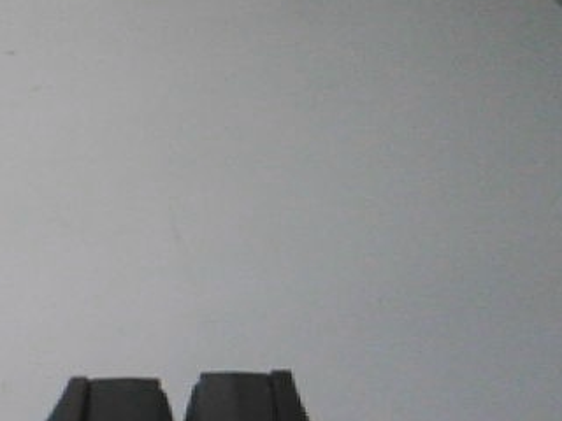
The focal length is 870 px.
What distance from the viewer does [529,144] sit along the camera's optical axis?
5.868 feet

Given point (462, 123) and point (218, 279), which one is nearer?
point (218, 279)

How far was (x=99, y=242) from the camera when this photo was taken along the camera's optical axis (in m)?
1.43

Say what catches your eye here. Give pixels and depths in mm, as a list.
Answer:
- plain grey floor [162, 95]: 1844 mm

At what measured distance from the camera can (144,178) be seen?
1.60m

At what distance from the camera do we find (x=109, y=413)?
111mm

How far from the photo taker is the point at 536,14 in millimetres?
2285

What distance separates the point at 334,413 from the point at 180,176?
596 mm

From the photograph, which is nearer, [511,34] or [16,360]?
[16,360]

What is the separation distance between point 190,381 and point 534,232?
68.9 cm

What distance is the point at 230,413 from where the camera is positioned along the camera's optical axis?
0.353 feet

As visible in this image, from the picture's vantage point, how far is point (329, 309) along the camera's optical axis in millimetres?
1356

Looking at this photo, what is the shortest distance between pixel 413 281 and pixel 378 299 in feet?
0.25

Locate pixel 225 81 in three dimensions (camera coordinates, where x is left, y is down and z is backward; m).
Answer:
(0.119, -0.284, -1.914)

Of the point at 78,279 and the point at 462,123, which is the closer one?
the point at 78,279

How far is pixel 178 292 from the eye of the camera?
1355 mm

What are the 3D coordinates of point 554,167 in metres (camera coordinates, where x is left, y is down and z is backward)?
(-0.512, -0.081, -1.728)

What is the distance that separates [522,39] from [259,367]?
146.8 centimetres
